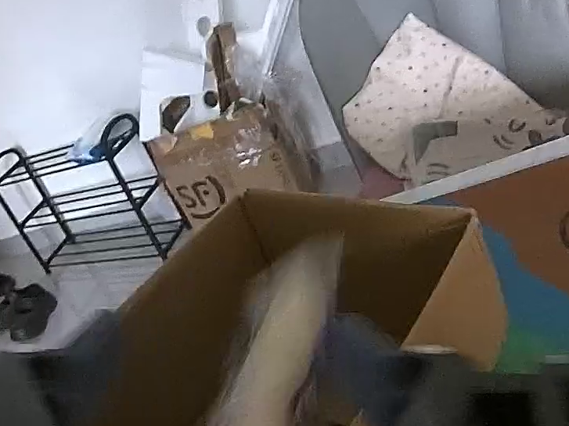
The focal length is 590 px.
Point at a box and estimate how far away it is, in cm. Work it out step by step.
Location: (231, 155)
Endpoints: (167, 189), (289, 141)
Apparent size = sqrt((289 - 167)**2 + (189 - 141)**2) = 131 px
Physical size ~ 40.5 cm
Depth = focal length * physical size / apparent size = 590 * 40.5 / 131 = 182.4 cm
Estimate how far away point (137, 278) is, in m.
1.945
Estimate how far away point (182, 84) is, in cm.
168.3
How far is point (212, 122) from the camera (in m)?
1.679
